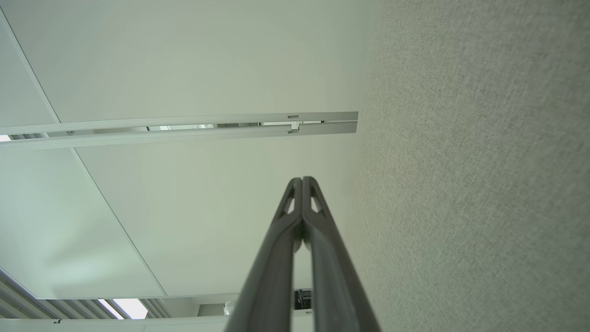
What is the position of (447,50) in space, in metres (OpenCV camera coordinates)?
(0.121, -0.092, 0.178)

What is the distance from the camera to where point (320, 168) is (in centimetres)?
86.4

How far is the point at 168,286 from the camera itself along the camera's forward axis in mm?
1243

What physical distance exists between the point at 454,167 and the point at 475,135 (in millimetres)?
30

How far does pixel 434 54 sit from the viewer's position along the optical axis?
0.633 ft

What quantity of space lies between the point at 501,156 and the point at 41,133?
1170 mm

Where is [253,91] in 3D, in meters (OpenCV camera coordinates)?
(-0.129, -0.229, 0.703)

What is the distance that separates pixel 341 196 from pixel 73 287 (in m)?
1.565

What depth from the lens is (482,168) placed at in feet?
0.499

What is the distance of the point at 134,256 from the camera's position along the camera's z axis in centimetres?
108.2

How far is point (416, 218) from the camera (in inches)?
9.00

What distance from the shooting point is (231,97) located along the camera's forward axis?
71.0 cm

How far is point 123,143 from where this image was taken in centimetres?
76.9

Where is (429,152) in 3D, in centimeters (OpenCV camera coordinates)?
(12.2, -1.1, 20.6)

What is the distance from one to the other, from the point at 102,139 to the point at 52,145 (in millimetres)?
179

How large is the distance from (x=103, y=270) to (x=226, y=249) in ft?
2.210

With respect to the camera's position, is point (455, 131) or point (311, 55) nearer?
point (455, 131)

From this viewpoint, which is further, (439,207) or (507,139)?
(439,207)

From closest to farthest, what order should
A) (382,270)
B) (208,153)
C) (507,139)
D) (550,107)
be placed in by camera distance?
(550,107) → (507,139) → (382,270) → (208,153)

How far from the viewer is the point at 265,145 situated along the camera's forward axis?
804 millimetres

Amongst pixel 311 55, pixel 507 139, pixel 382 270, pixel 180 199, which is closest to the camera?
pixel 507 139

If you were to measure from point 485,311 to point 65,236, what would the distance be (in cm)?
147.8

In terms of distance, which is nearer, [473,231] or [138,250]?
[473,231]
